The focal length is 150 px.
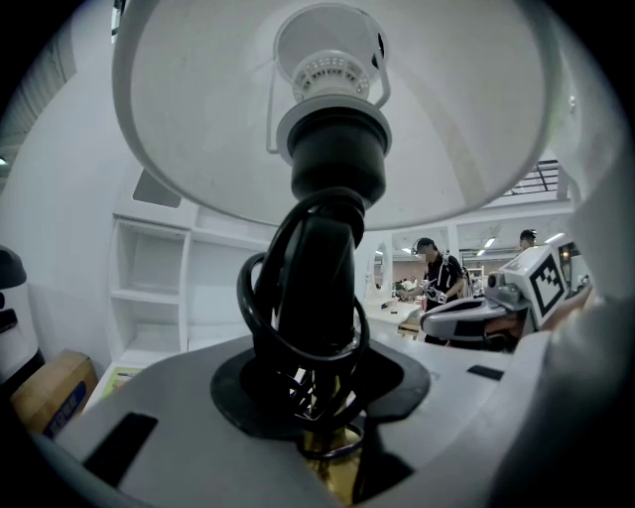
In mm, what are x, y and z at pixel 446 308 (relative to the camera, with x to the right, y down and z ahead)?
(180, 75, 163)

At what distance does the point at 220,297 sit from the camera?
69.2cm

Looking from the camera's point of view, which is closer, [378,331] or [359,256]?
[378,331]

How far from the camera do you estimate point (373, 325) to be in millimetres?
1373

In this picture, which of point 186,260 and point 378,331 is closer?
point 186,260

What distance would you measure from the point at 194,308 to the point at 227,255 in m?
0.320

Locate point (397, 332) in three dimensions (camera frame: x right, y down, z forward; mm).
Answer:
(751, 740, 1210)

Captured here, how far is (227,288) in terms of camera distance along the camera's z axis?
72.1cm

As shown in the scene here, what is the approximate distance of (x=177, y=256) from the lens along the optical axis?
0.553 m

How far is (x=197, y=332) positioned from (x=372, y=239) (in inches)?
74.69

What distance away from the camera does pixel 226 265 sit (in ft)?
2.388

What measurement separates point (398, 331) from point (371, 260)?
866mm

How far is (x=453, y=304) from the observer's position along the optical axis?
0.556ft

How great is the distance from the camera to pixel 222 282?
2.322 feet

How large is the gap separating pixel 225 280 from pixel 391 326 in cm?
140.0

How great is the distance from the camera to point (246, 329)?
0.752 m

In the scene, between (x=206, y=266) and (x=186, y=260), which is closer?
(x=186, y=260)
